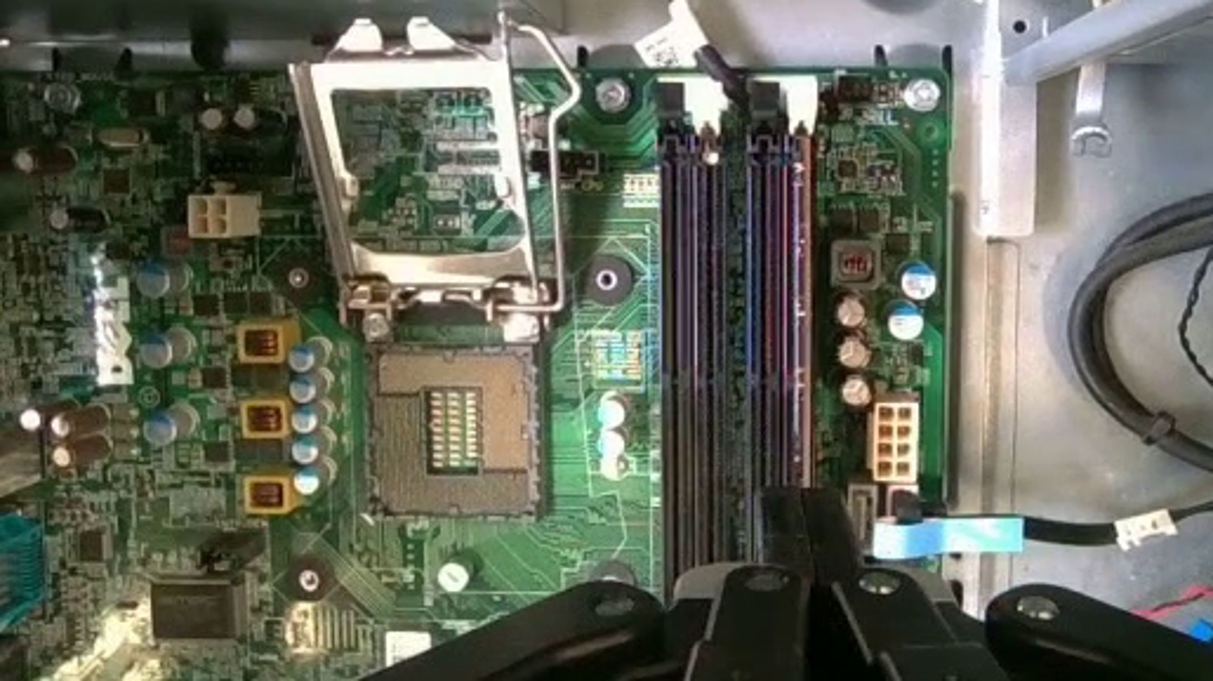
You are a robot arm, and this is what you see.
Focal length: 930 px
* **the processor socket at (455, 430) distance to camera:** 22cm
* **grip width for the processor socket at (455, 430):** 4cm
